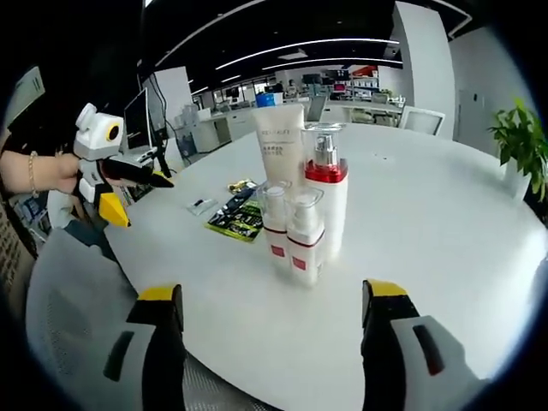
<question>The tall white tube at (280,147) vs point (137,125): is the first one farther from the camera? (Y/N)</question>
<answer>N</answer>
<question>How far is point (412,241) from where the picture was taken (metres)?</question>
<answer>around 0.207 metres</answer>
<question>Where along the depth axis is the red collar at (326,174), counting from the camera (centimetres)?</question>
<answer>around 15.3 centimetres</answer>
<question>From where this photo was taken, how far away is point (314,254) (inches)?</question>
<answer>around 6.2 inches</answer>
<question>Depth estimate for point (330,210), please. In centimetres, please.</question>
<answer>around 16.9 centimetres</answer>
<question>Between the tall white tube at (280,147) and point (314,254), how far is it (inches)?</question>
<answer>around 4.3 inches</answer>
